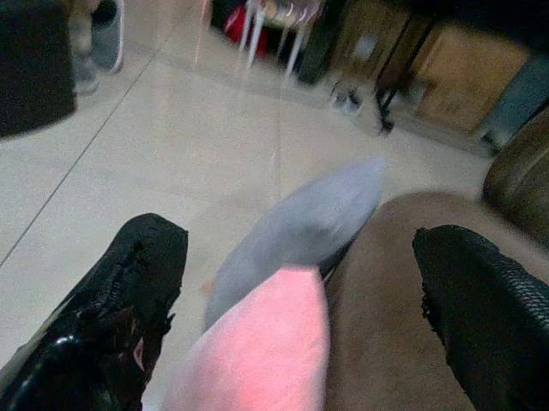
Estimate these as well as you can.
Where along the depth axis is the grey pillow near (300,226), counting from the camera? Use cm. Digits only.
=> 48
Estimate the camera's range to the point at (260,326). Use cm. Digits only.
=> 37
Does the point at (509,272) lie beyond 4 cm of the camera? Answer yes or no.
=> Yes
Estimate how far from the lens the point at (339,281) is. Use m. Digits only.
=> 0.44
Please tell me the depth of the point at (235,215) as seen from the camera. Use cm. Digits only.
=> 99
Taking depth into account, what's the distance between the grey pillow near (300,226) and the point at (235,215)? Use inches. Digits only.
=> 21
